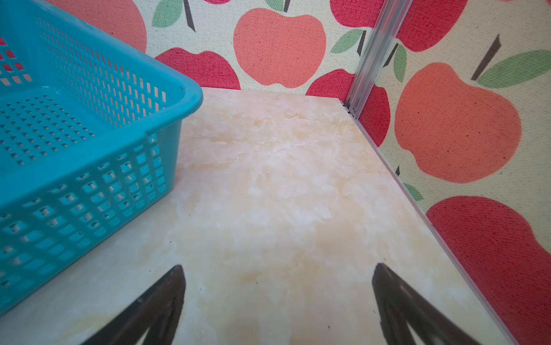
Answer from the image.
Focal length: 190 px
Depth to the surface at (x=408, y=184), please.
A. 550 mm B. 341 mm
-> B
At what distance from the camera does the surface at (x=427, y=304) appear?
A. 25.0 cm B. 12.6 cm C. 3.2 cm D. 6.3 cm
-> D
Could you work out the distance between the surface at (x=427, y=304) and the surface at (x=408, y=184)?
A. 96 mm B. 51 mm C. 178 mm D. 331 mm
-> D
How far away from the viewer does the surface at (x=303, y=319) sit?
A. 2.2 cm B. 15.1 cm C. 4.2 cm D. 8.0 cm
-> B
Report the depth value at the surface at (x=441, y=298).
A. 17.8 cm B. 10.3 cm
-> A
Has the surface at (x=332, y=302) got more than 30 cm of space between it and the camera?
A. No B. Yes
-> A
